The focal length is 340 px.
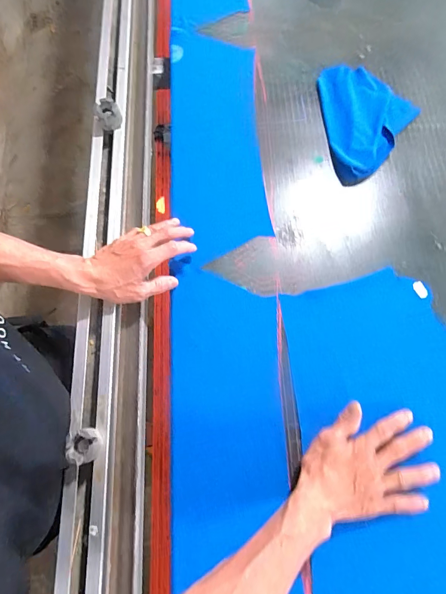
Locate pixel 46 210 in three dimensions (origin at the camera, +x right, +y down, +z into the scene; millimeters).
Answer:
(-714, -349, 1396)

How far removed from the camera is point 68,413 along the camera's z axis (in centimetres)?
40.8

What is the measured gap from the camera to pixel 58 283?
413mm

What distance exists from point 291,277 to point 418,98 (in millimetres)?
379

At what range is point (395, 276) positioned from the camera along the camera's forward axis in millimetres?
492

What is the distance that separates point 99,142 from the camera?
0.544 m

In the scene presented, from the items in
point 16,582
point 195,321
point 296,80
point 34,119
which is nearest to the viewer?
point 16,582

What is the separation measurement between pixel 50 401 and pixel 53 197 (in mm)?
1324

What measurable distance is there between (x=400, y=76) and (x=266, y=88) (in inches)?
8.74

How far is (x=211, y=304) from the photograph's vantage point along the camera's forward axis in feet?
1.676

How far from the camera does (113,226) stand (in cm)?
52.5

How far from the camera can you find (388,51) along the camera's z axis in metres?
0.593

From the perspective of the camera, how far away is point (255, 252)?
1.684 feet

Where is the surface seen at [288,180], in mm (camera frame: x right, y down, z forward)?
(103, -184, 546)

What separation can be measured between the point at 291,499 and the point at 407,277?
0.334m

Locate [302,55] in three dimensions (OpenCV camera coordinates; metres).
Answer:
(0.139, -0.421, 0.600)

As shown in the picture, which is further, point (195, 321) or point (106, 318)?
point (195, 321)

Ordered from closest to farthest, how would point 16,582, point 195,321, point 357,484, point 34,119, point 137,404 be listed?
1. point 16,582
2. point 357,484
3. point 137,404
4. point 195,321
5. point 34,119

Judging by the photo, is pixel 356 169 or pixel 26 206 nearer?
pixel 356 169

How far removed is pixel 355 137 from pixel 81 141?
135.6 cm

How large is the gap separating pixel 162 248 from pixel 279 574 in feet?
1.217

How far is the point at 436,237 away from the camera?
0.506 m

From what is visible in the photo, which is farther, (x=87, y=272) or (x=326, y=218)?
(x=326, y=218)
